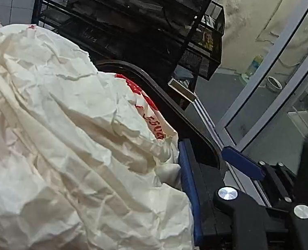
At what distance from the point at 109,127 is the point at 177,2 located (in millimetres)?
556

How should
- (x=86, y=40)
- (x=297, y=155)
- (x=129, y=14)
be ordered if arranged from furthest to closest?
(x=297, y=155)
(x=86, y=40)
(x=129, y=14)

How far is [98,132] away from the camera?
8.2cm

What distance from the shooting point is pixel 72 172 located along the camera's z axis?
0.070 metres

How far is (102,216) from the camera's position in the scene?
7.1 cm

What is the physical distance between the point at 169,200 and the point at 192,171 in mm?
23

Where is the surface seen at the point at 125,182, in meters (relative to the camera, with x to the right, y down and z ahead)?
(-0.009, 0.018, 0.077)

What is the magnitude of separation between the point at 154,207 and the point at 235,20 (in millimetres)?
1804

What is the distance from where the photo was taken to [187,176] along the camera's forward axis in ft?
0.318

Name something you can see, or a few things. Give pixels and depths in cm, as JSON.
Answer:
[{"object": "crumpled paper bag", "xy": [21, 156], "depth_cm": 6.8}]

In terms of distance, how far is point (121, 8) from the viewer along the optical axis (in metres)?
0.596

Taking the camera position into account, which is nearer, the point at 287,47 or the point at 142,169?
the point at 142,169

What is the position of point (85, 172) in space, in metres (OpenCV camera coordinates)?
(-0.020, 0.014, 0.071)

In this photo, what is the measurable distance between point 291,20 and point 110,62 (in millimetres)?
936

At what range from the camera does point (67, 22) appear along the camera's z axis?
2.282ft

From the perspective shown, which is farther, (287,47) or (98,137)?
(287,47)

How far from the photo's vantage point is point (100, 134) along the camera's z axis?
0.082 meters

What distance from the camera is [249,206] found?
3.10 inches
